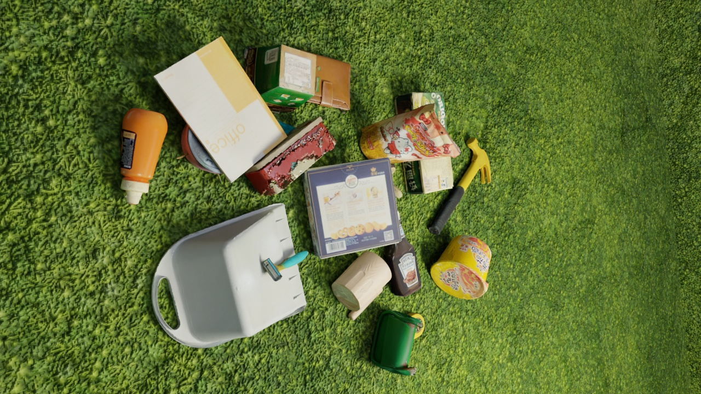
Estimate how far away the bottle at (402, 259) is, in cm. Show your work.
Edge pixels: (397, 213), (415, 292)
Physical span: about 18.7 cm
Apparent span = sqrt((415 - 397)^2 + (292 - 213)^2) = 81 px
Focal length: about 500 px
Distance from the camera = focal length * physical span / apparent span = 500 * 18.7 / 81 = 115.4 cm
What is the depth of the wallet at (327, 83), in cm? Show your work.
Edge pixels: (337, 59), (327, 107)
Physical span: about 10.0 cm
Apparent span = sqrt((337 - 327)^2 + (107 - 59)^2) = 49 px
Distance from the camera = focal length * physical span / apparent span = 500 * 10.0 / 49 = 102.0 cm
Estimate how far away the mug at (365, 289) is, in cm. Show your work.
Edge pixels: (384, 260), (341, 303)
Physical span: about 13.0 cm
Apparent span = sqrt((384 - 341)^2 + (303 - 260)^2) = 61 px
Distance from the camera = focal length * physical span / apparent span = 500 * 13.0 / 61 = 106.6 cm
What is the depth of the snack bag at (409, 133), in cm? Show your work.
Edge pixels: (365, 156), (445, 129)
Physical span: about 18.0 cm
Apparent span = sqrt((445 - 365)^2 + (156 - 129)^2) = 84 px
Distance from the camera = focal length * physical span / apparent span = 500 * 18.0 / 84 = 107.1 cm
